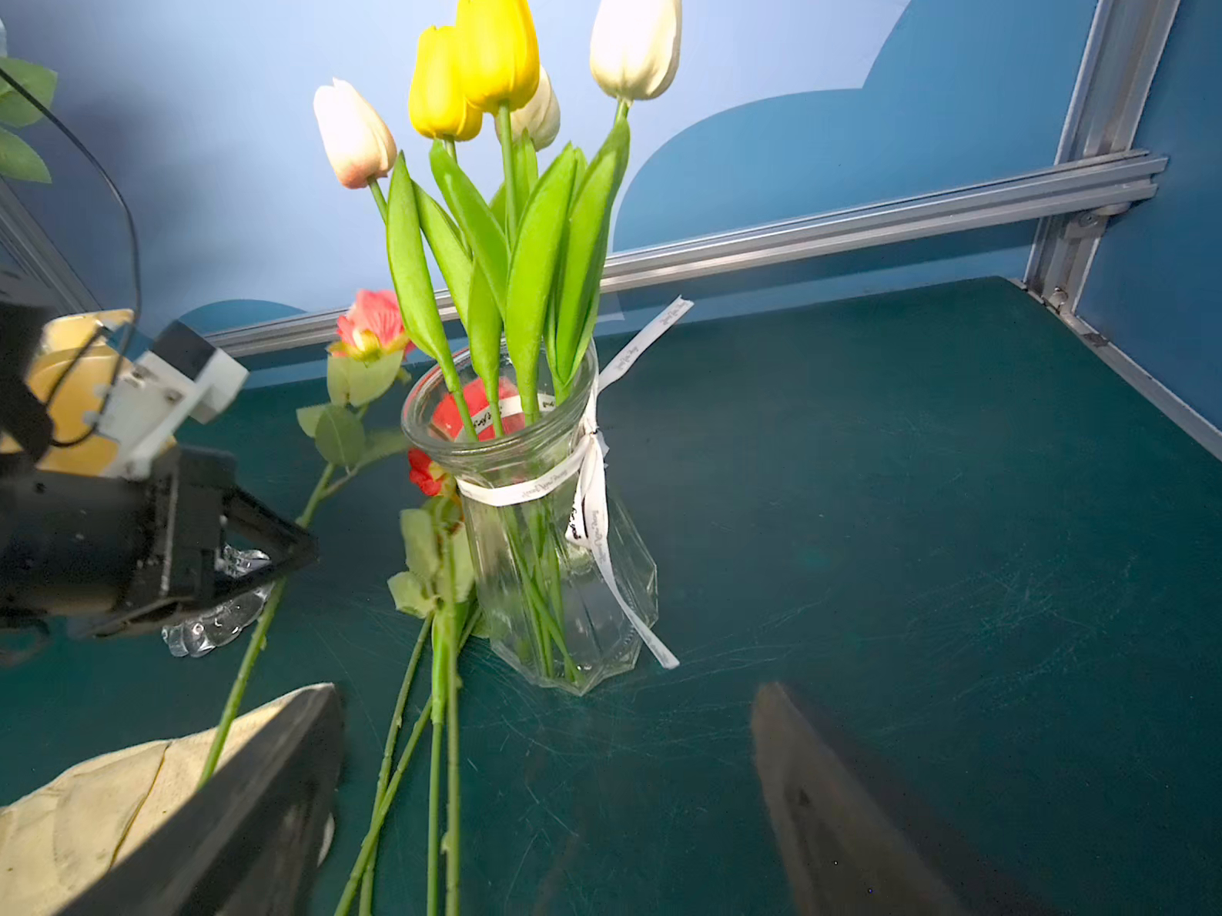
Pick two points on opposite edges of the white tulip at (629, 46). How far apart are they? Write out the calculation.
Actual size ≈ 3.3 cm
Opposite edges: (590, 46), (679, 46)
Size in the image = 679 - 590 = 89 px
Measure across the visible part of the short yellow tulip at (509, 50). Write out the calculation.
Actual size ≈ 3.3 cm
Opposite edges: (458, 54), (538, 49)
Size in the image = √((538 - 458)² + (54 - 49)²) = 80 px
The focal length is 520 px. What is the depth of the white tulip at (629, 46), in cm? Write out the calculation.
Distance from the camera = focal length × actual size / size in the image = 520 × 3.3 / 89 = 19.3 cm
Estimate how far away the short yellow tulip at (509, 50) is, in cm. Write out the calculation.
Distance from the camera = focal length × actual size / size in the image = 520 × 3.3 / 80 = 21.4 cm
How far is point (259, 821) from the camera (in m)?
0.077
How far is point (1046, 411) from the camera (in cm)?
38.4
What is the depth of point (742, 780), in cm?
26.3
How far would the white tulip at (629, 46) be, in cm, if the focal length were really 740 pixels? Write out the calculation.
Distance from the camera = focal length × actual size / size in the image = 740 × 3.3 / 89 = 27.4 cm
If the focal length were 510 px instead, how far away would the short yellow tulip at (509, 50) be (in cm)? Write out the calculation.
Distance from the camera = focal length × actual size / size in the image = 510 × 3.3 / 80 = 21.0 cm
